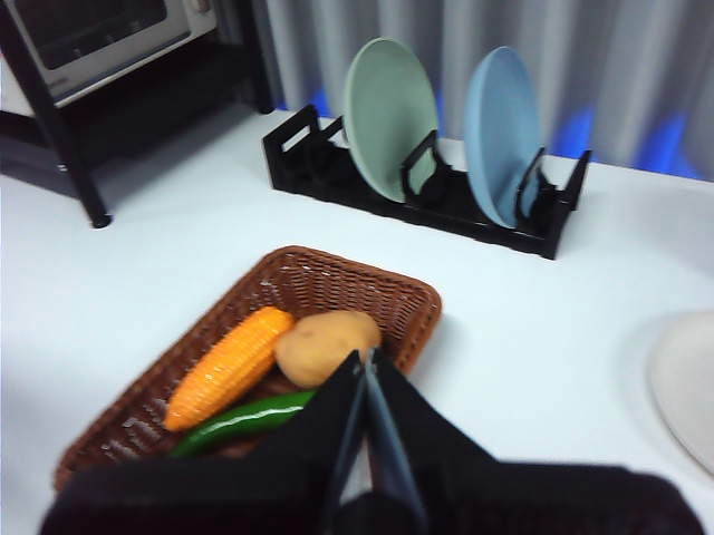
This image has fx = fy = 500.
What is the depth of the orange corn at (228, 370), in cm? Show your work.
Physical span ≈ 13.1 cm
Edges: (170, 429), (287, 312)
Span in pixels = √((287 − 170)² + (429 − 312)²) = 165 px
Depth = focal length × physical span ÷ span in pixels = 500 × 13.1 ÷ 165 = 39.7 cm
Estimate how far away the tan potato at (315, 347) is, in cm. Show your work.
Physical span ≈ 8.4 cm
Edges: (281, 368), (369, 317)
Span in pixels = √((369 − 281)² + (368 − 317)²) = 102 px
Depth = focal length × physical span ÷ span in pixels = 500 × 8.4 ÷ 102 = 41.2 cm
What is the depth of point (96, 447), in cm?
37.3
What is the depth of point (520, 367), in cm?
46.5
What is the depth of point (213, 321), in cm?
44.9
